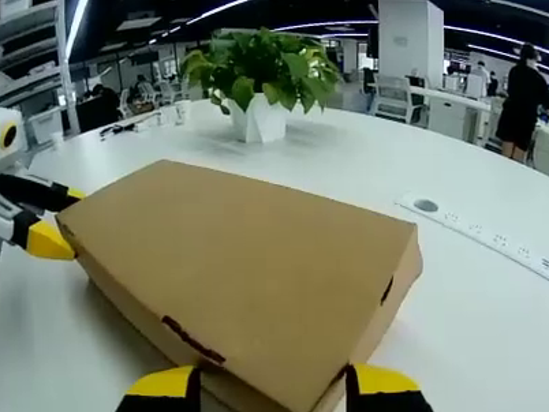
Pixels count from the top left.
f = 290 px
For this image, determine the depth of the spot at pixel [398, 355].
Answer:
~188 mm
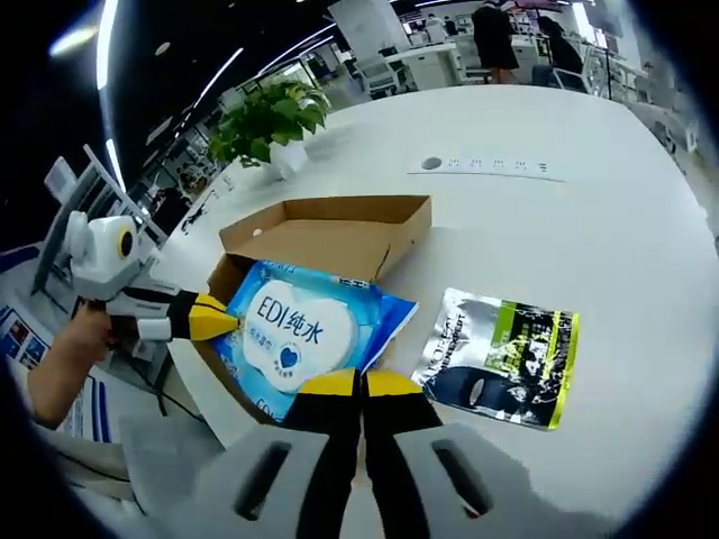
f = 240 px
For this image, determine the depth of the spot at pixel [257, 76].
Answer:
~4482 mm
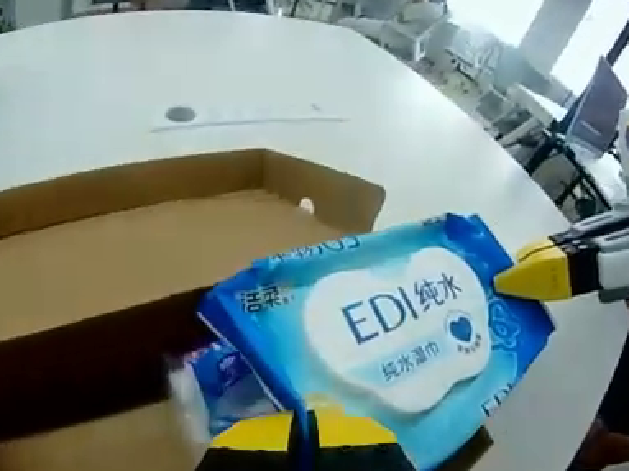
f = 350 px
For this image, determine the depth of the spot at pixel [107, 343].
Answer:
~152 mm
